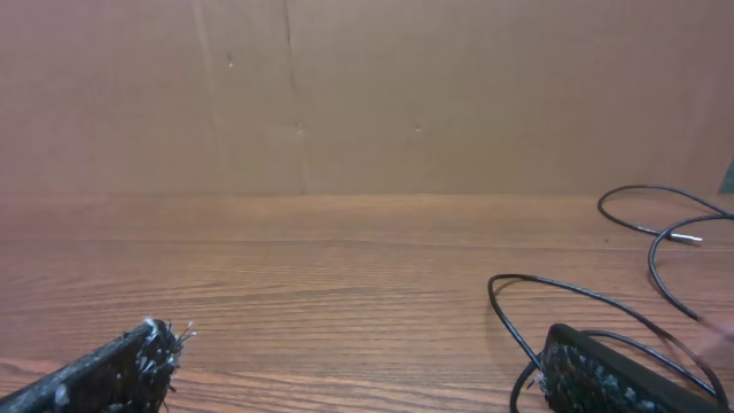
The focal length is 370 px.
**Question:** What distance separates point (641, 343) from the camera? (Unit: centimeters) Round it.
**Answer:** Roughly 32 cm.

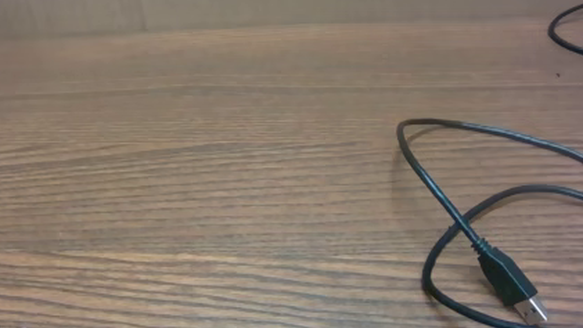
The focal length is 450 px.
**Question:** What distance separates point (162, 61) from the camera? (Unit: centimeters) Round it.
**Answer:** Roughly 50 cm.

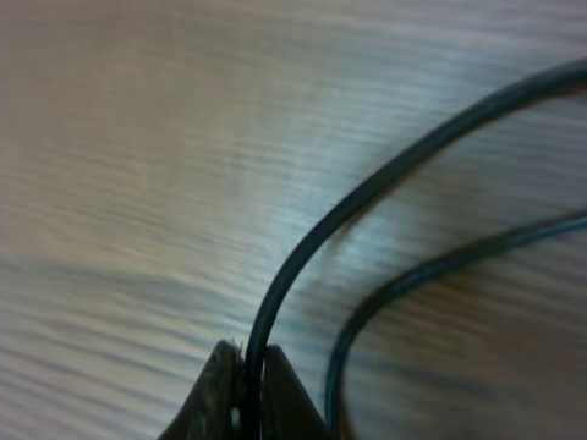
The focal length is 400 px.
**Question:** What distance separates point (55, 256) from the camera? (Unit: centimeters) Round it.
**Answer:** Roughly 16 cm.

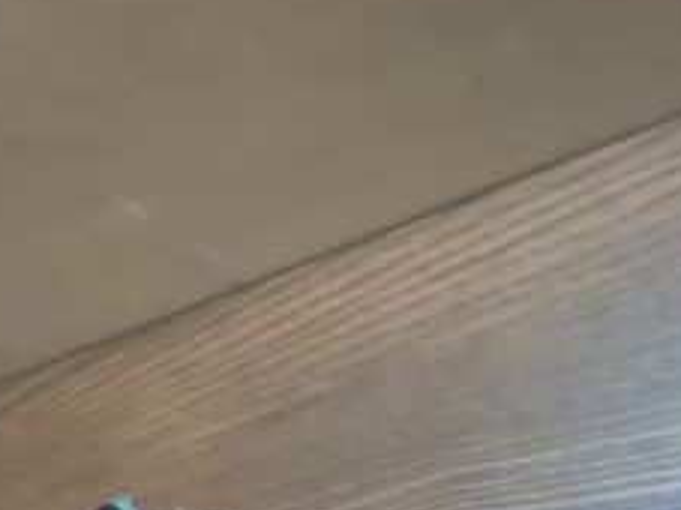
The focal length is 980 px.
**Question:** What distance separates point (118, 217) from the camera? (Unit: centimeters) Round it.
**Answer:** Roughly 48 cm.

